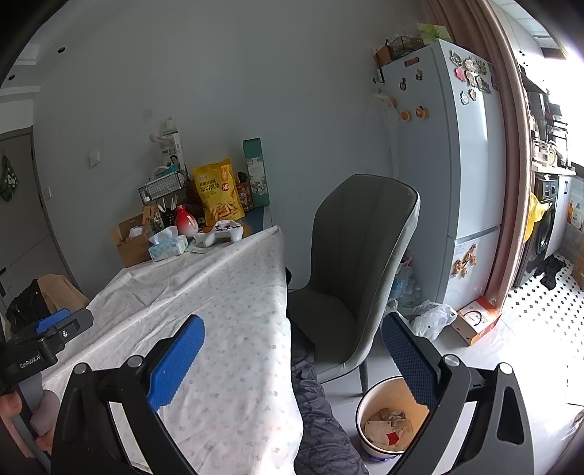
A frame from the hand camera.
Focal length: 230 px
Locate a grey chair and estimate the distance from the camera (m).
Answer: (358,255), 0.69 metres
The surface at (202,411) or the surface at (383,218), farther from camera? Use a full sentence.
Answer: Of the two, the surface at (202,411) and the surface at (383,218), the farther is the surface at (383,218).
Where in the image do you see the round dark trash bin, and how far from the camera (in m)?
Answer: No round dark trash bin in view, so I can't say.
I need the actual distance from the fridge near (456,164) to the surface at (161,214), not the on-screen one. A rough figure will do. Use a full sentence.
Answer: The distance separating the fridge near (456,164) and the surface at (161,214) is roughly 1.34 metres.
